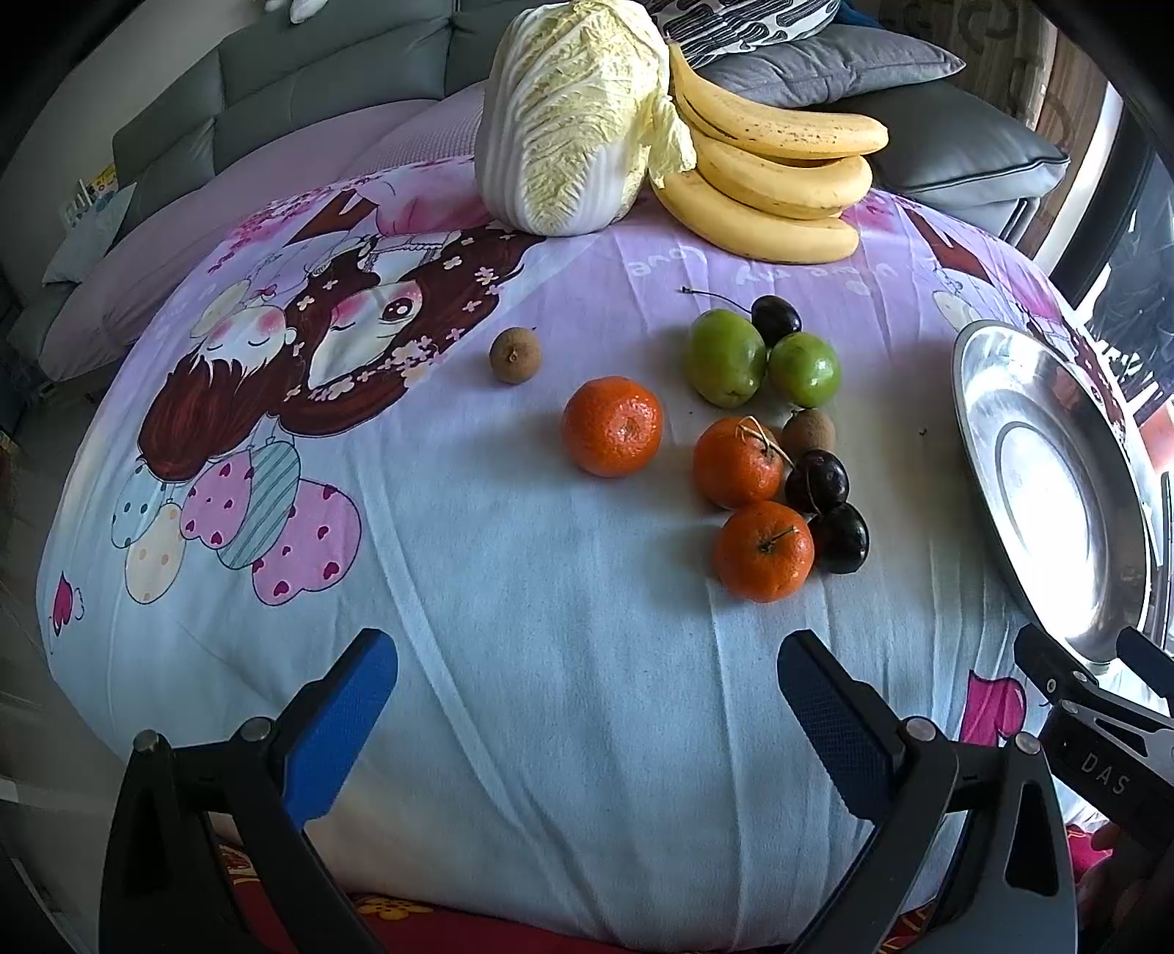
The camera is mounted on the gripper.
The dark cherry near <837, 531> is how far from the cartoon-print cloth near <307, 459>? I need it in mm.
Roughly 248 millimetres in a straight line.
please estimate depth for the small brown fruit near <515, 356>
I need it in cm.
Looks like 19.7 centimetres.
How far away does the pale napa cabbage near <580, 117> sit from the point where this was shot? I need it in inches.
Approximately 6.7 inches.
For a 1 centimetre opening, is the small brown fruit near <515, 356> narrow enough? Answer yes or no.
no
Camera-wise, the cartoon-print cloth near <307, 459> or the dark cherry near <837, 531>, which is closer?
It looks like the dark cherry is nearer.
